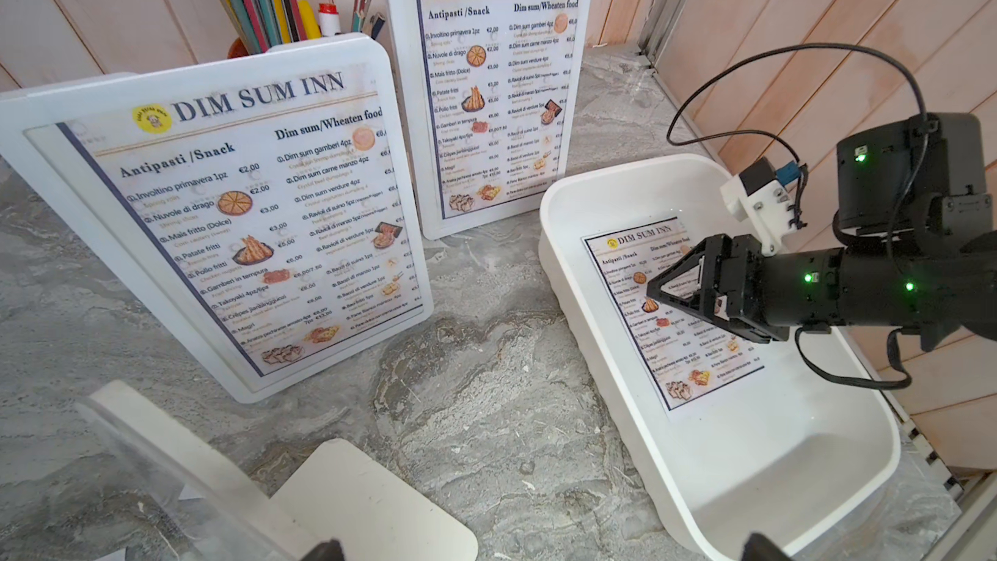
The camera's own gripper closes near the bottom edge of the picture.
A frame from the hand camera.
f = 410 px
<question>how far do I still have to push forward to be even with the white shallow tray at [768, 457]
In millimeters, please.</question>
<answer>Estimated 246 millimeters.</answer>
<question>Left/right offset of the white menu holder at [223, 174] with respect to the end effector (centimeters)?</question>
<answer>16 centimeters to the left to line up with the white menu holder at [223, 174].</answer>
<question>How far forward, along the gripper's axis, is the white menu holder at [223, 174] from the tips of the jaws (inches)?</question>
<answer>Approx. 6 inches.</answer>
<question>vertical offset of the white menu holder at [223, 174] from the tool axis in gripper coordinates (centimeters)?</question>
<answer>The up/down move of the end effector in its own frame that lines it up with the white menu holder at [223, 174] is 6 centimeters up.</answer>
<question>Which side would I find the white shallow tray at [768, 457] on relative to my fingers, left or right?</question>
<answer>The white shallow tray at [768, 457]? right.</answer>
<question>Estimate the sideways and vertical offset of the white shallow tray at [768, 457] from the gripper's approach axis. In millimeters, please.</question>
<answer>To line the gripper up with the white shallow tray at [768, 457] in its own frame, it should move 228 millimeters to the right and 210 millimeters down.</answer>
